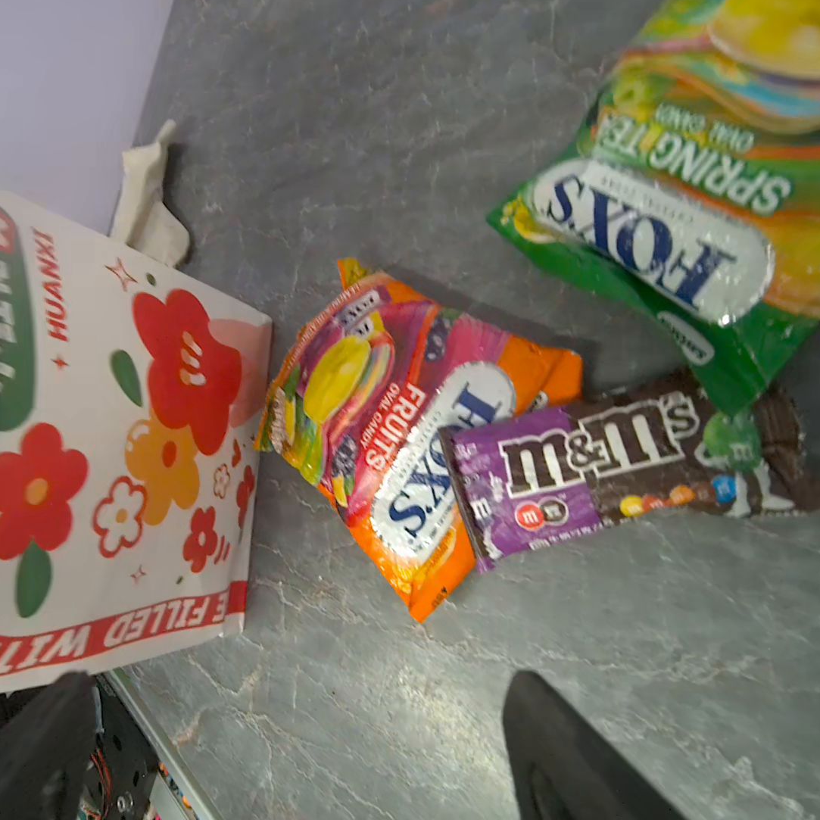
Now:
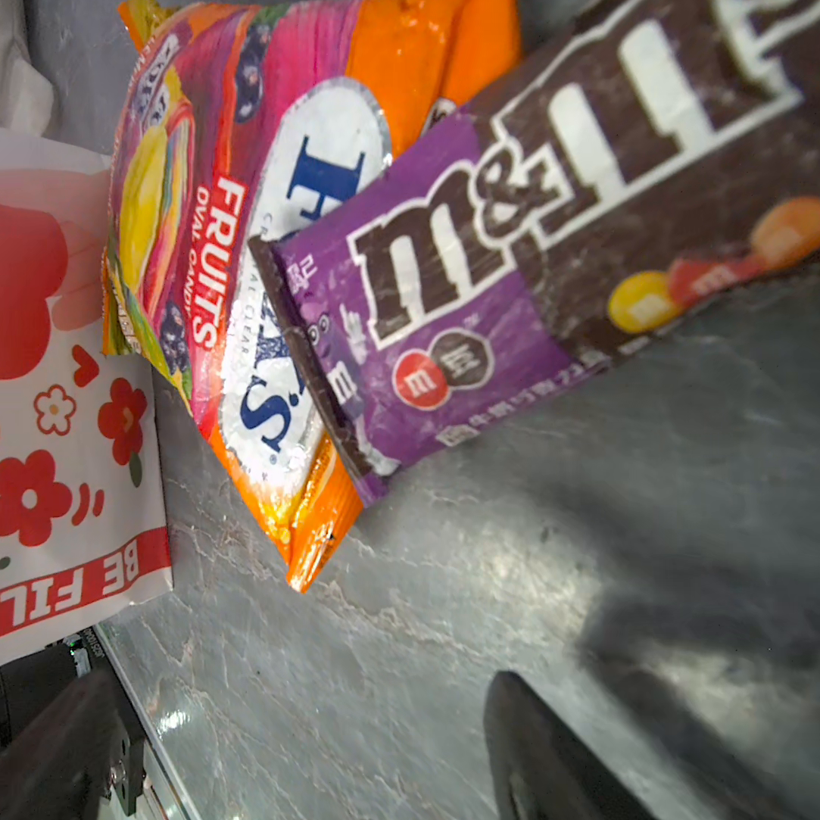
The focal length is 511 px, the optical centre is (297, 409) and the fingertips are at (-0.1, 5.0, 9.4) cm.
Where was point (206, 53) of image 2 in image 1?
[404, 315]
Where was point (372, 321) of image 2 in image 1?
[509, 484]
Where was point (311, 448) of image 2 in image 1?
[438, 538]
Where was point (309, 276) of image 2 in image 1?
[471, 453]
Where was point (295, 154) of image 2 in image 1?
[460, 389]
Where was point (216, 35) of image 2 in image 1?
[412, 309]
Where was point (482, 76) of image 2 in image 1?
[563, 393]
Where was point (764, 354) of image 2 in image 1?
[667, 533]
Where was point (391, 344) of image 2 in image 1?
[518, 497]
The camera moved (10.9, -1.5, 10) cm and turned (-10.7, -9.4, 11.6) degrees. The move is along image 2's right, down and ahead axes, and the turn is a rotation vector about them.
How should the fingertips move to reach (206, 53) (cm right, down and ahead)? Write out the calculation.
Match in image 1: (404, 315)
Lens distortion: small
With the camera's turn undone = (404, 315) rotated by (10.7, 9.4, -11.6) degrees = (470, 173)
Shift in x = 470 - 206 = 264 px
Pixels from centre = 470 - 297 = 173 px
Depth = (focal length * move right - pixels from centre * move ahead) / shift = (511 * 10.9 - 173 * 10) / 264 = (5569.9 - 1730) / 264 = 3839.9 / 264 = 14.5 cm
Right of the camera ≈ -2.6 cm
Down from the camera ≈ -9.5 cm
From the fingertips = (right, down, depth) - fingertips = (-2.6, -9.5, 14.5) - (-0.1, 5.0, 9.4) = (-2.5, -14.5, 5.1) cm
If I closed now, would that point be between the fingertips? no
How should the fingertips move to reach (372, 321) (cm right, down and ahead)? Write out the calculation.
Match in image 1: (509, 484)
Lens distortion: small
With the camera's turn undone = (509, 484) rotated by (10.7, 9.4, -11.6) degrees = (617, 334)
Shift in x = 617 - 372 = 245 px
Pixels from centre = 617 - 297 = 320 px
Depth = (focal length * move right - pixels from centre * move ahead) / shift = (511 * 10.9 - 320 * 10) / 245 = (5569.9 - 3200) / 245 = 2369.9 / 245 = 9.7 cm
Right of the camera = (x - centre x) * depth / focal length = (372 - 297) * 9.7 / 511 = 1.4 cm
Down from the camera = (y - centre y) * depth / focal length = (321 - 409) * 9.7 / 511 = -1.7 cm
From the fingertips = (right, down, depth) - fingertips = (1.4, -1.7, 9.7) - (-0.1, 5.0, 9.4) = (1.5, -6.7, 0.3) cm
If I closed now, would that point be between the fingertips? no
